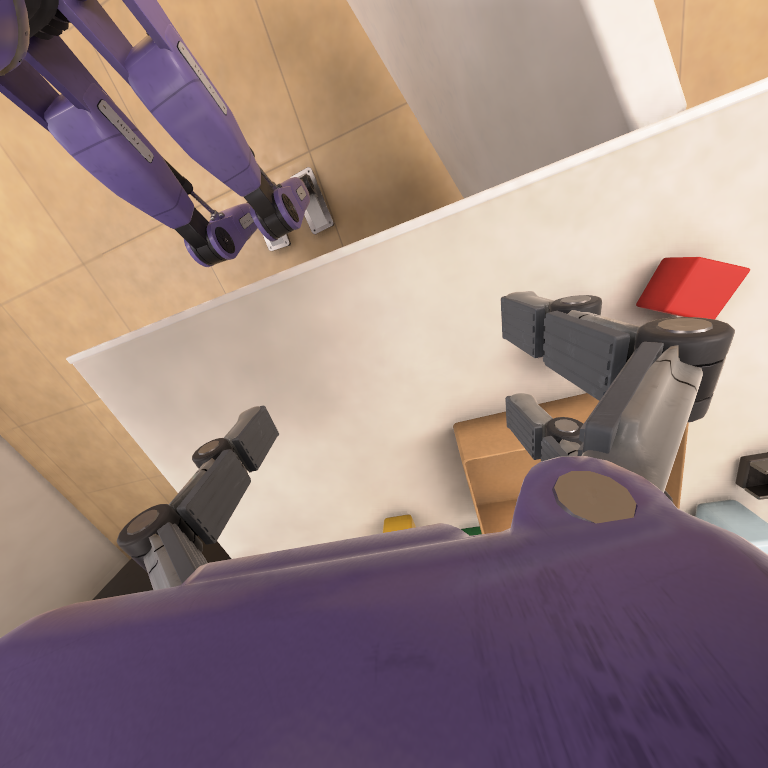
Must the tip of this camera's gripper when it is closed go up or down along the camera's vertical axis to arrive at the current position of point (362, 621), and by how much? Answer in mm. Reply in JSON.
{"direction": "down", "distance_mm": 16}

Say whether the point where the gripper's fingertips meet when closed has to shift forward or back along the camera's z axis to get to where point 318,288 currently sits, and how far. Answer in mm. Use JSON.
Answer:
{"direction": "forward", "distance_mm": 174}

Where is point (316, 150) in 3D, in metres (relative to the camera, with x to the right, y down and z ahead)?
(-0.252, -0.873, 1.009)

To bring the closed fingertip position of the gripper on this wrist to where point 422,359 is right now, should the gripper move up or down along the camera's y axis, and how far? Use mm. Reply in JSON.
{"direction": "up", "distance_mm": 37}

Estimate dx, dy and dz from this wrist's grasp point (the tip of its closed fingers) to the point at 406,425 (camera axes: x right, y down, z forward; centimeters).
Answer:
(3.3, 5.4, 24.1)

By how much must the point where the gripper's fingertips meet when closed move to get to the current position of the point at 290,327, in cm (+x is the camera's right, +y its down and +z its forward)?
(-11.9, -7.8, 19.7)

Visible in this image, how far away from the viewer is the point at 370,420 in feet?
1.28

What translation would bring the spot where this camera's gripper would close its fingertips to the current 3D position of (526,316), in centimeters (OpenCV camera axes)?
(5.5, -3.2, -4.3)

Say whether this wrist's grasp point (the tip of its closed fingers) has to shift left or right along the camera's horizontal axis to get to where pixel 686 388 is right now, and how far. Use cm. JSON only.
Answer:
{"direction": "right", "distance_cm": 5.8}

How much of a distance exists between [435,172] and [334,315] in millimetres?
1004

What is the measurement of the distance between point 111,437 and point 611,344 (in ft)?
8.00

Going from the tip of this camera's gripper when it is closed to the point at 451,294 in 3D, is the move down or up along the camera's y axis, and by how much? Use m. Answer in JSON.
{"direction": "up", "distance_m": 0.109}

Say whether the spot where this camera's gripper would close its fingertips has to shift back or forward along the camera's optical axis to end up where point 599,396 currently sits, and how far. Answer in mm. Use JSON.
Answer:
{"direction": "back", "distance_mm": 72}

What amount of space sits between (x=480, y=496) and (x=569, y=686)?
1.498 feet

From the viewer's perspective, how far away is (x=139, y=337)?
1.213ft

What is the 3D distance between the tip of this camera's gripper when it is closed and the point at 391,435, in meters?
0.26

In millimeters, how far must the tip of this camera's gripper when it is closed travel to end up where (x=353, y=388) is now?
228

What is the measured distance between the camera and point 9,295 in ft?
4.48

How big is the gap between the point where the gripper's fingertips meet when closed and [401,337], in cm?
20.1

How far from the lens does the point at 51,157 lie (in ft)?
3.60
